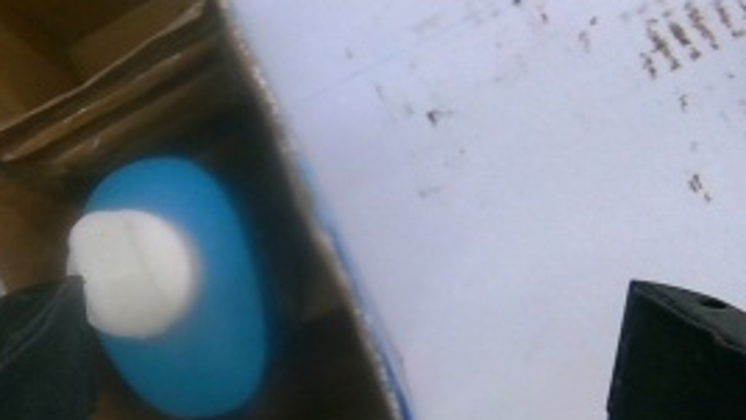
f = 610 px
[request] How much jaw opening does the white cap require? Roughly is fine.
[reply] 29 millimeters
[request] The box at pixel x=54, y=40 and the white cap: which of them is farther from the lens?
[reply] the box
